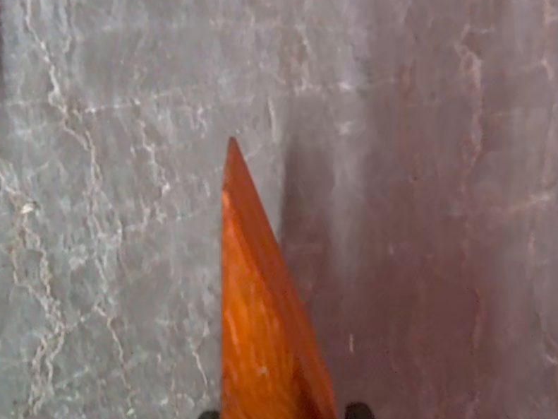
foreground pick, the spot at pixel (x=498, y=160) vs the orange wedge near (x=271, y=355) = orange wedge near (x=271, y=355)
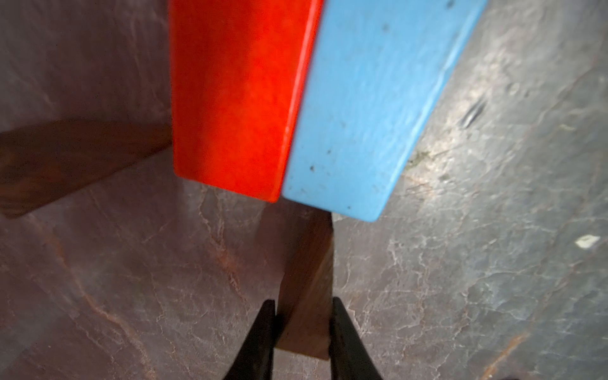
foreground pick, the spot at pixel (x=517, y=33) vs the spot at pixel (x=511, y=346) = spot at pixel (x=517, y=33)
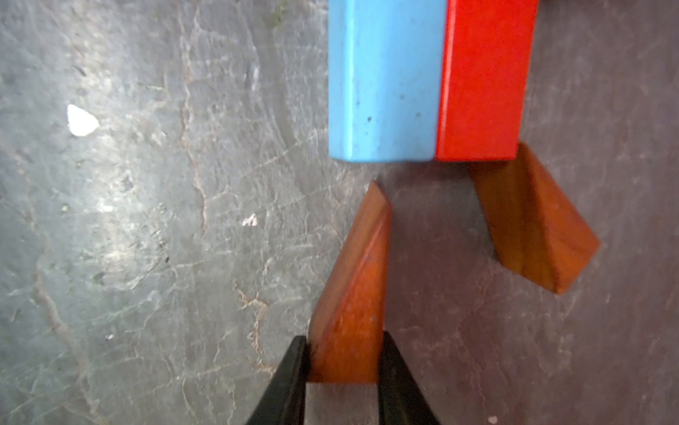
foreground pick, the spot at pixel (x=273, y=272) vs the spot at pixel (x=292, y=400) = spot at pixel (x=292, y=400)
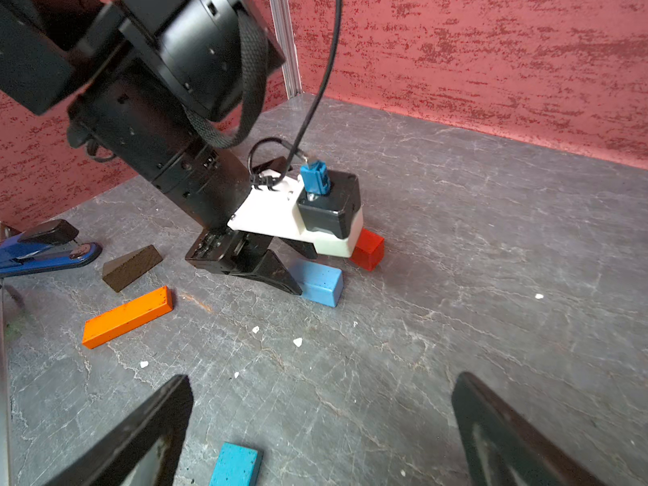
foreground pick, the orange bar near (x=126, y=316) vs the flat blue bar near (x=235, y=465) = flat blue bar
